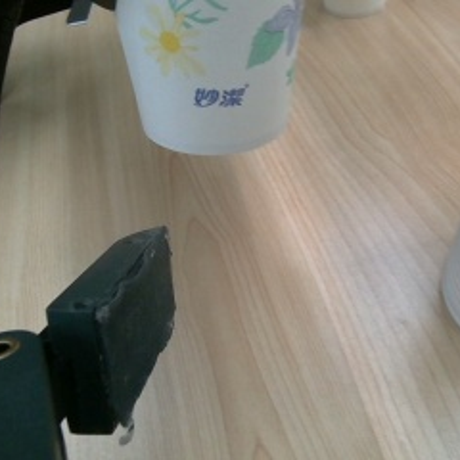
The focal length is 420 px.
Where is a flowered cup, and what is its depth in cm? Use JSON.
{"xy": [209, 48], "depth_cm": 11.9}
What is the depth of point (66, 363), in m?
0.066
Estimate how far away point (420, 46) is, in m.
0.312
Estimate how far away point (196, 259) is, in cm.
22.9
